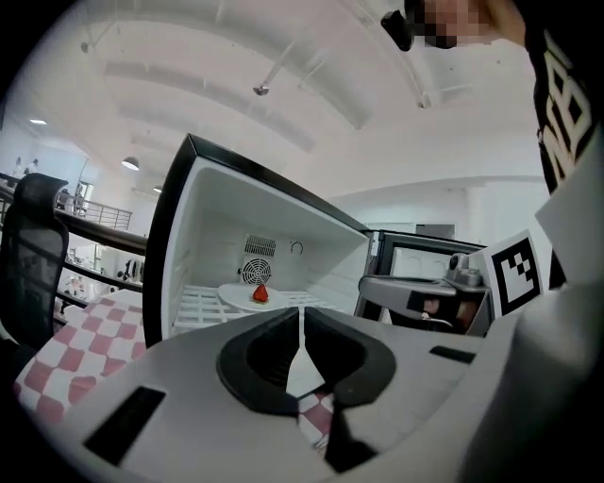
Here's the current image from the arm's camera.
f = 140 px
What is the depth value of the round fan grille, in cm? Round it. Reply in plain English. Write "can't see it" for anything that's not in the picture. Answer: Maybe 36 cm.
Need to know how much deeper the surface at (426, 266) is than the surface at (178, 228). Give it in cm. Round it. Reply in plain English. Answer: About 14 cm.
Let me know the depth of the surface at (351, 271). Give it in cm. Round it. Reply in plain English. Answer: Depth: 35 cm.
